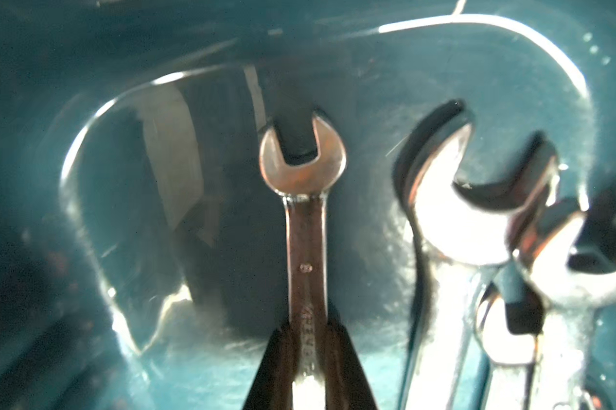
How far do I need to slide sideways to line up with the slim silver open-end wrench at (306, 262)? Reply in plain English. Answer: I'd say 1 mm to the left.
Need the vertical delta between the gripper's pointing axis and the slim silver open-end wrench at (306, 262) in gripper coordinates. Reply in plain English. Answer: Moving 28 mm up aligns it.
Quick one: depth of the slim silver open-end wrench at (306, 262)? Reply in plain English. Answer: It's about 83 mm away.
